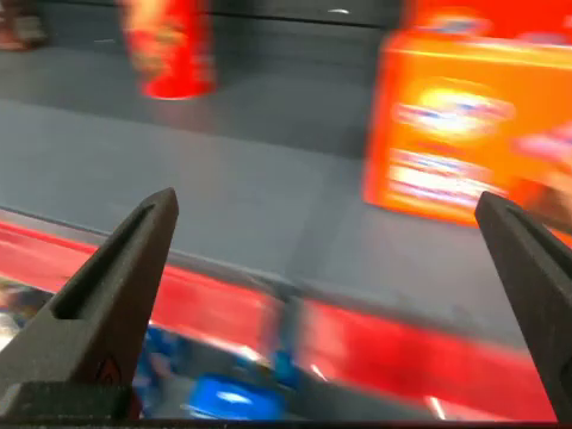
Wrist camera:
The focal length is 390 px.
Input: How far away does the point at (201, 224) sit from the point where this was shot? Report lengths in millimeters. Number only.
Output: 262
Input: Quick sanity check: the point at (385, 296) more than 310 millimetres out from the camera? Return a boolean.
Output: False
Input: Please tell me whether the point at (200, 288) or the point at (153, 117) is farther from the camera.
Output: point at (153, 117)
